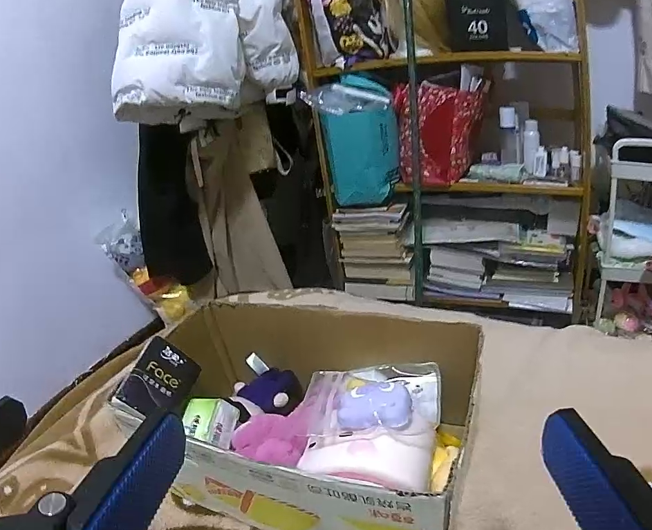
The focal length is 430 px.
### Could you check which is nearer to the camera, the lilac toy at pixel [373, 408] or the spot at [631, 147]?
lilac toy at pixel [373, 408]

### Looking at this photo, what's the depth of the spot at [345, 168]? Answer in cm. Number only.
106.8

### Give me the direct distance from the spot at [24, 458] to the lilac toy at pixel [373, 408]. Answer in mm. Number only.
453

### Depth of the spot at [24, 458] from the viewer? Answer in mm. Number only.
380

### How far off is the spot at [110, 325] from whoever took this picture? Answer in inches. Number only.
49.1

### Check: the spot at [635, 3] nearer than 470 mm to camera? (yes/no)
no

